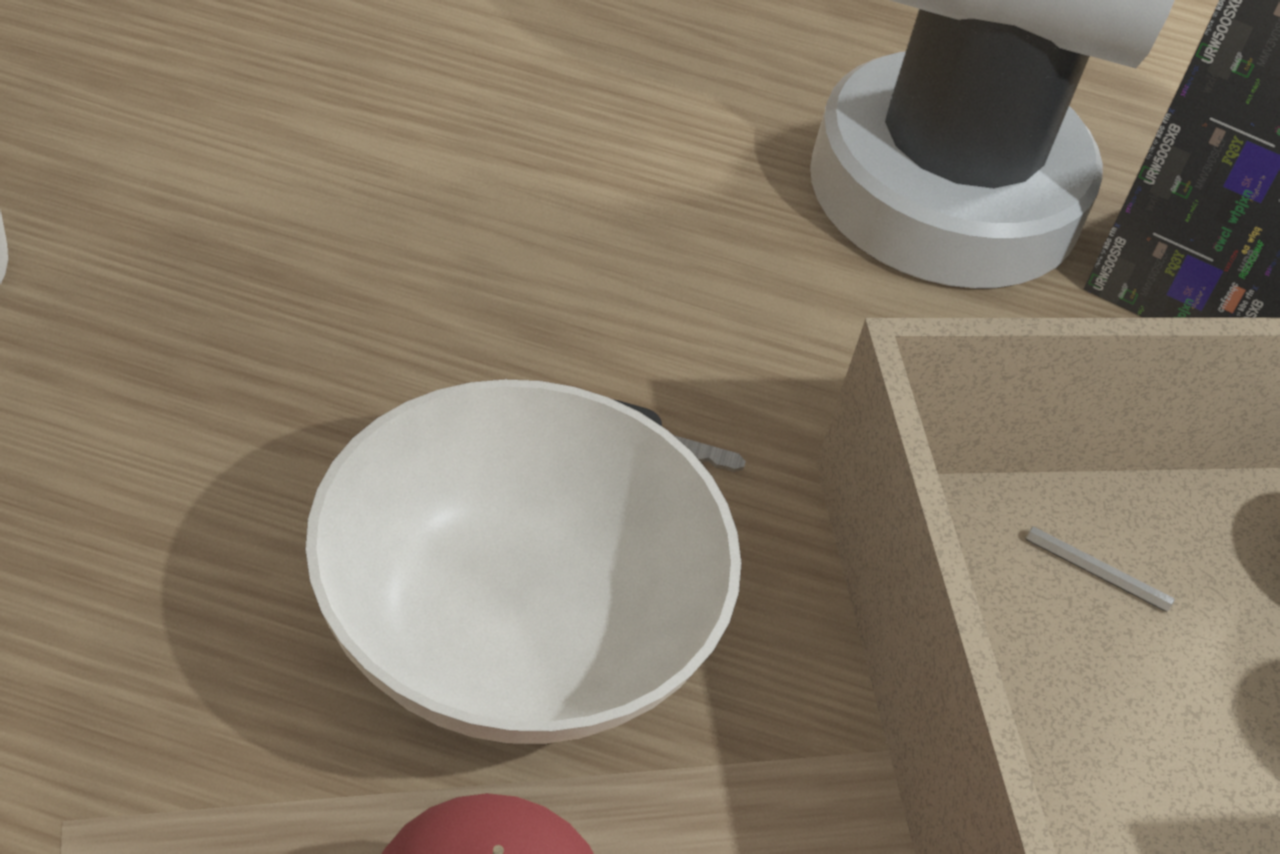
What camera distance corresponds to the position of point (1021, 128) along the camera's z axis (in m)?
0.648

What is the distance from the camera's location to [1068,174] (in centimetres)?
68.2

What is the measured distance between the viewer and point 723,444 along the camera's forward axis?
0.610 m

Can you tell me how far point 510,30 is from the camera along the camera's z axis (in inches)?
29.53

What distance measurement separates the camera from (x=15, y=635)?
520 millimetres

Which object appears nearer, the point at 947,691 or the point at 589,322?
the point at 947,691

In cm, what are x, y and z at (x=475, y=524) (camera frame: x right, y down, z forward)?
(-5.4, 3.2, 56.4)

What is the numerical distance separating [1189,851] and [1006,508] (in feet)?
0.444

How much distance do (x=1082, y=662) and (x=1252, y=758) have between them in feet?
0.198

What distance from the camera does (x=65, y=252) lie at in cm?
62.6

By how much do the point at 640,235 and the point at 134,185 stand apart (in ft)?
0.643

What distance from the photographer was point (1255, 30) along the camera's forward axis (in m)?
0.585

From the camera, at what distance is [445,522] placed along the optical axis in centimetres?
56.0

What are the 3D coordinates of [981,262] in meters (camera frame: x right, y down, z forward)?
(0.133, -0.064, 0.666)

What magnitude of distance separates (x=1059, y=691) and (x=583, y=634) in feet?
0.514

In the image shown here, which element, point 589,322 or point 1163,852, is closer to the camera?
point 1163,852

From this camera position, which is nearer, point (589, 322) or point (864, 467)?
point (864, 467)

